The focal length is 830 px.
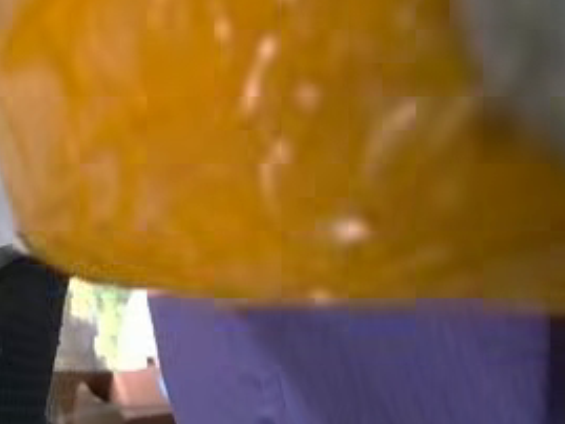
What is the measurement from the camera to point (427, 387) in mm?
82

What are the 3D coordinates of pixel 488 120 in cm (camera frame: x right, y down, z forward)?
(1.4, -0.6, 5.7)

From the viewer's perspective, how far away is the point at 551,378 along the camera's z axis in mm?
72

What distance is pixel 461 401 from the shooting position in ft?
0.261

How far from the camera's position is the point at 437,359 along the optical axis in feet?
0.263

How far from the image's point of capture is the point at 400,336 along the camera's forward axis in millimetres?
84

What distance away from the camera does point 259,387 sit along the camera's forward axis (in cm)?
11.4

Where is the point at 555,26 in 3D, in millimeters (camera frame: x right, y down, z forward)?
(18, -12, 54)

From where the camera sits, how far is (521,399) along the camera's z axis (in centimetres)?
7.4

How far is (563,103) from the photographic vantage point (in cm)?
5.5

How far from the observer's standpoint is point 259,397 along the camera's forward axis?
0.115 metres
